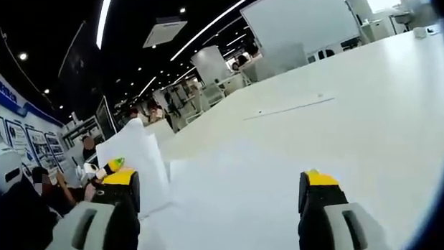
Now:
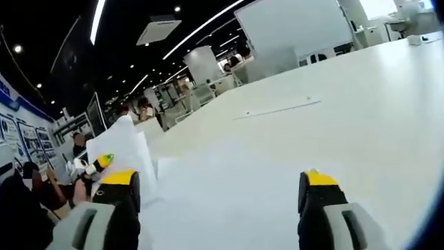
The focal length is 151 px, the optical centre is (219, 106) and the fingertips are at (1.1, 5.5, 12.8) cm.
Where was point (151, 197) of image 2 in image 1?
[164, 201]
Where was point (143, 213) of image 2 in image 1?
[154, 216]
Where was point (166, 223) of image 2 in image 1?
[179, 227]
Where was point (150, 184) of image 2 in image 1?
[163, 187]
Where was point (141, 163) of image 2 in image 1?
[153, 166]
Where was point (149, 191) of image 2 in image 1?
[162, 194]
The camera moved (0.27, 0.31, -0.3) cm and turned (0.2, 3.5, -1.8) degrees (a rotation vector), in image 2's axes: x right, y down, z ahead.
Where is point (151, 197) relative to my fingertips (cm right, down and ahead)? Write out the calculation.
Match in image 1: (164, 201)
Lens distortion: too large to triangulate
Depth by eye ≈ 22.4 cm
Right of the camera ≈ -12.6 cm
Down from the camera ≈ 17.1 cm
Offset = (right, down, depth) − fingertips = (-12.6, 17.1, 22.4) − (1.1, 5.5, 12.8) = (-13.7, 11.6, 9.6) cm
Between the fingers? no
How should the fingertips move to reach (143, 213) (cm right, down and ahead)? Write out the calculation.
Match in image 1: (154, 216)
Lens distortion: too large to triangulate
Depth by eye ≈ 19.5 cm
Right of the camera ≈ -13.5 cm
Down from the camera ≈ 19.3 cm
Offset = (right, down, depth) − fingertips = (-13.5, 19.3, 19.5) − (1.1, 5.5, 12.8) = (-14.6, 13.8, 6.7) cm
Between the fingers? no
